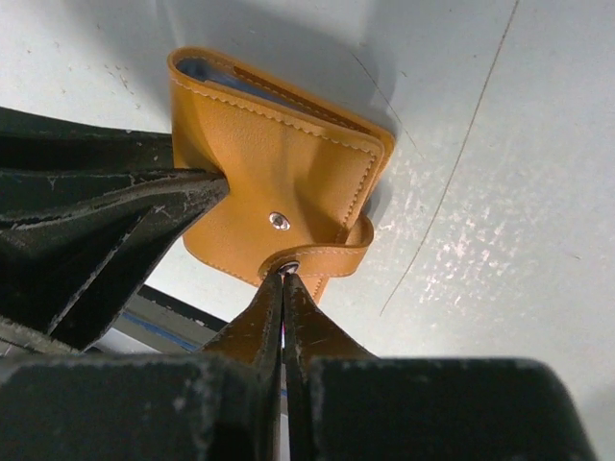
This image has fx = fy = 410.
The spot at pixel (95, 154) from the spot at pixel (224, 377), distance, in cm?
My estimate is 12.2 centimeters.
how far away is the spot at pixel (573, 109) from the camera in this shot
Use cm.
Somewhere near 10.5 centimeters.
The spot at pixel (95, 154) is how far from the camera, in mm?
131 millimeters or so.
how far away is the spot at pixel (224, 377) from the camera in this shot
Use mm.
The depth is 33 millimeters.
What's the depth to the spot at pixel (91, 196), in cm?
Looks like 10.8 centimeters.
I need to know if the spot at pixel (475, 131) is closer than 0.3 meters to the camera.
yes
